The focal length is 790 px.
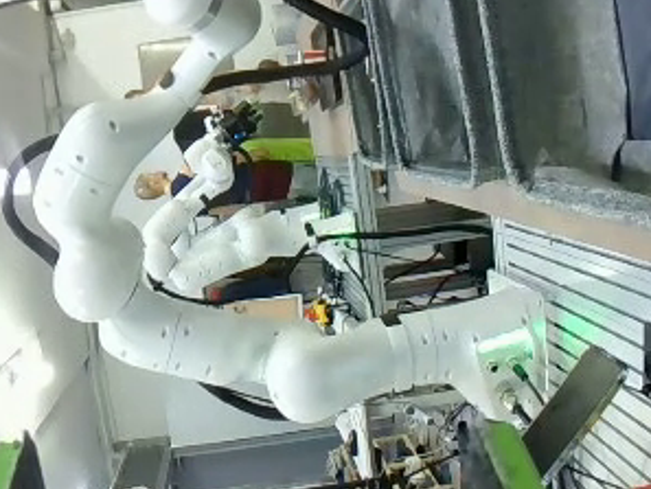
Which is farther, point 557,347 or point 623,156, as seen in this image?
point 557,347

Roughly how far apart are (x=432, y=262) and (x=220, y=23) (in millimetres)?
1743

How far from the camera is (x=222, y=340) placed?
108.4 centimetres

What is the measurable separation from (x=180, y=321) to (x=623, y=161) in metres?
0.720

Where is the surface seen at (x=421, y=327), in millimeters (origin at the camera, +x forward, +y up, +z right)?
(1122, -118, 138)

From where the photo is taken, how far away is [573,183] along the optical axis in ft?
1.500

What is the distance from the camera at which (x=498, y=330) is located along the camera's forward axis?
1100 mm

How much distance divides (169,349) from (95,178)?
26.1 centimetres

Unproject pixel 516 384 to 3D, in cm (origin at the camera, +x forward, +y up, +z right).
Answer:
(110.1, -19.8, 27.4)

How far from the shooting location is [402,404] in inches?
103.14

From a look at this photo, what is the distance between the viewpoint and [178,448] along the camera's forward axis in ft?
18.196

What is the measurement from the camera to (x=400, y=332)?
111.9 cm

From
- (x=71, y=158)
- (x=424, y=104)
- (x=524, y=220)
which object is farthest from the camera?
(x=71, y=158)

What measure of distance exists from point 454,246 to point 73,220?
1796 millimetres

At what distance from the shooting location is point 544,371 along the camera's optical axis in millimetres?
1069

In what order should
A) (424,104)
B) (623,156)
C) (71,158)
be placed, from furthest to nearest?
1. (71,158)
2. (424,104)
3. (623,156)

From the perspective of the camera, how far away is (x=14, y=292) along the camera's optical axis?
444.4 centimetres

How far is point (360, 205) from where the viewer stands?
249.7cm

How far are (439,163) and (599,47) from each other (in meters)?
0.282

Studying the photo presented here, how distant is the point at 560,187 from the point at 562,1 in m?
0.141

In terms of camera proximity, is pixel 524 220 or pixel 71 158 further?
pixel 71 158

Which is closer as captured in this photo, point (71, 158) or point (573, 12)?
point (573, 12)

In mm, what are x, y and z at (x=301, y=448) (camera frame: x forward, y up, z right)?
(5578, -1461, -156)
